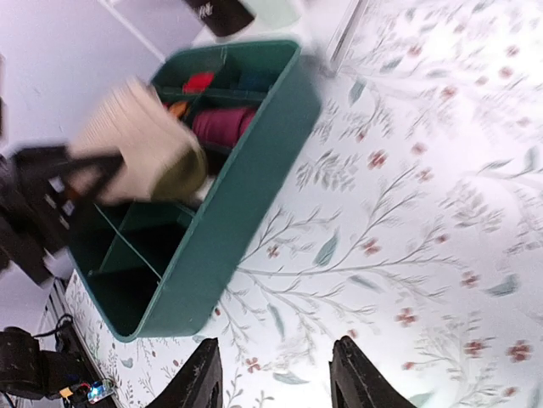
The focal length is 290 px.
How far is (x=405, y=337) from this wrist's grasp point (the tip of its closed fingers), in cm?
13.6

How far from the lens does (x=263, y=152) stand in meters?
0.243

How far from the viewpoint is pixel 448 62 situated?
0.808ft

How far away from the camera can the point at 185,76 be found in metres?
0.387

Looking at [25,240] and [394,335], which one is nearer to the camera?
[25,240]

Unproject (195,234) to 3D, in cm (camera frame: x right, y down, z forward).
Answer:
(-5.7, 2.3, 20.8)

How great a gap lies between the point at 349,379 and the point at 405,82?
0.284m

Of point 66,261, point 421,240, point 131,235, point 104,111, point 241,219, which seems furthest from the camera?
point 66,261

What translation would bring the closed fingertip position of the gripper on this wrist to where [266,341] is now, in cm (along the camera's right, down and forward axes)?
(-0.7, 6.6, 13.5)

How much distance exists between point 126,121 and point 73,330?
39.9cm

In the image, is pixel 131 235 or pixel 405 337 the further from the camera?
pixel 131 235

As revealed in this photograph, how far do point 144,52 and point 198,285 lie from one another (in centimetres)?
46.6

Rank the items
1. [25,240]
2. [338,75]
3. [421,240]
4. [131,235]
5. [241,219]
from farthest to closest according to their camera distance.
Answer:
[338,75]
[131,235]
[241,219]
[421,240]
[25,240]

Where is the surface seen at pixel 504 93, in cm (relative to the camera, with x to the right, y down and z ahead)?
(22.4, -10.6, 20.5)

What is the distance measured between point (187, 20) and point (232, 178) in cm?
48.6

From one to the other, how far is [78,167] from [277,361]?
210 millimetres

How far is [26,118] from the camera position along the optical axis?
0.345 metres

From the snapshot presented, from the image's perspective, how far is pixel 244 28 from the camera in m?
0.388

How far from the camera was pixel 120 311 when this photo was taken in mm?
232

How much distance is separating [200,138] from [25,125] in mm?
348

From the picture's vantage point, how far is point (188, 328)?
240 mm

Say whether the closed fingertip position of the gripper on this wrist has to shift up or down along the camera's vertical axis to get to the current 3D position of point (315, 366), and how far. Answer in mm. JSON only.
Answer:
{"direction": "down", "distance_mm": 76}

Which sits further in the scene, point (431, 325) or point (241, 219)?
point (241, 219)

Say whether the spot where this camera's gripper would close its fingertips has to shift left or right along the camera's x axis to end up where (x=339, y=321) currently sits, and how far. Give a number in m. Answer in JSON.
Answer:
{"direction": "right", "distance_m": 0.050}

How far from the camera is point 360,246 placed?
225 mm

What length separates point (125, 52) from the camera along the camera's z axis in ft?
1.441

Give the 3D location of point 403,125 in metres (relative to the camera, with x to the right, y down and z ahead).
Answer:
(0.122, -0.072, 0.247)
